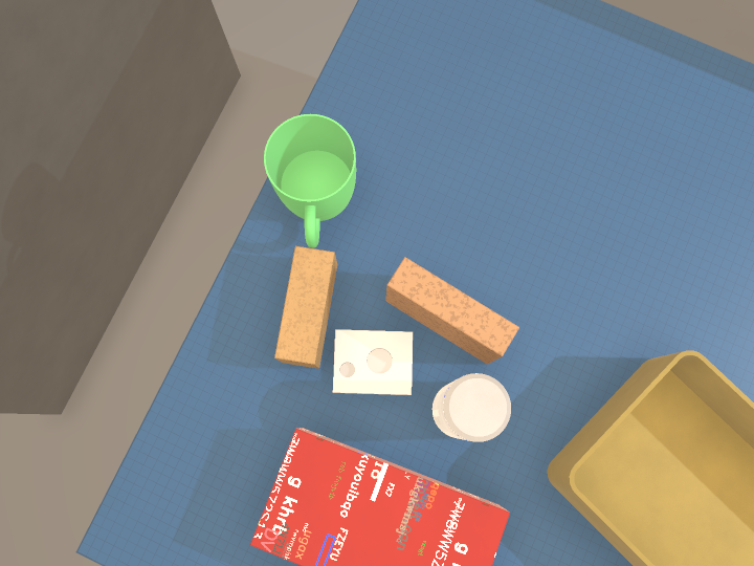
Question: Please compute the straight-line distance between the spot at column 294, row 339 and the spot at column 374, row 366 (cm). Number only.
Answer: 9.0

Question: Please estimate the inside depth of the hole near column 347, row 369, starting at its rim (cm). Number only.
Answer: 0.5

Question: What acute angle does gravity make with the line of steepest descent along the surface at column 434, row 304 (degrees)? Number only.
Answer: 89

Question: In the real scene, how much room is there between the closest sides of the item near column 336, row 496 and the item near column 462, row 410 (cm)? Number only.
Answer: 4.2

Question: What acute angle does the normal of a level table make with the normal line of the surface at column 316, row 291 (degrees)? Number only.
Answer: 0

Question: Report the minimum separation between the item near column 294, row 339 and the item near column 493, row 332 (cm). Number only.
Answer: 5.3

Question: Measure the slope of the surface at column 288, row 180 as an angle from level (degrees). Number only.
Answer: 1

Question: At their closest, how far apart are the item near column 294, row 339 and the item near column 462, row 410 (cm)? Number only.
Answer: 11.3

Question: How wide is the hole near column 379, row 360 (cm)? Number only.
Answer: 2.4

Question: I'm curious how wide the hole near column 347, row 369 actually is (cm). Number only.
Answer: 1.4

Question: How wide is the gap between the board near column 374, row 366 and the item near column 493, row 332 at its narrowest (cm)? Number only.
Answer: 1.2

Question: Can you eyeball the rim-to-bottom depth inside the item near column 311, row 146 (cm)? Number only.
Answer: 7.9

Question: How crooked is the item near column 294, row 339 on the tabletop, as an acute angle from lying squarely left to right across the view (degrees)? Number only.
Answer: 81

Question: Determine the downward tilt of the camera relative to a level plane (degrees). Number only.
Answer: 80

